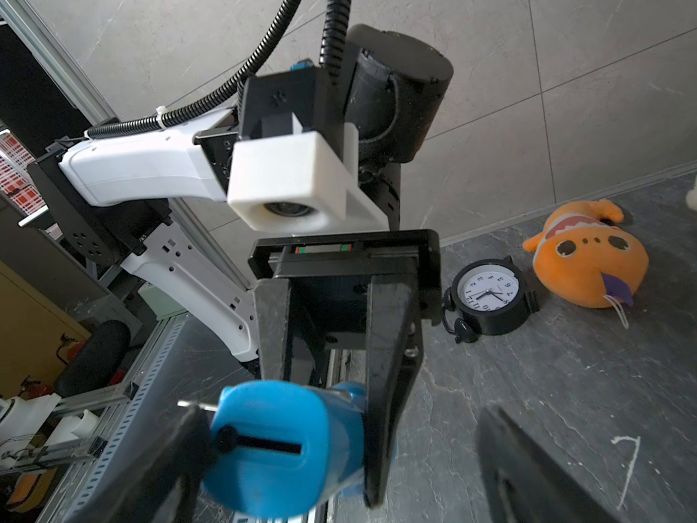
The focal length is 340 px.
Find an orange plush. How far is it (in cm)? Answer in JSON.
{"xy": [588, 258], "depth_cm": 40.2}
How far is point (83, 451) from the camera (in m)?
0.649
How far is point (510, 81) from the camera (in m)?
0.561
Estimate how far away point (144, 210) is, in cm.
39.5
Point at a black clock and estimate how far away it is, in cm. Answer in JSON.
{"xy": [491, 296], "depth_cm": 48.8}
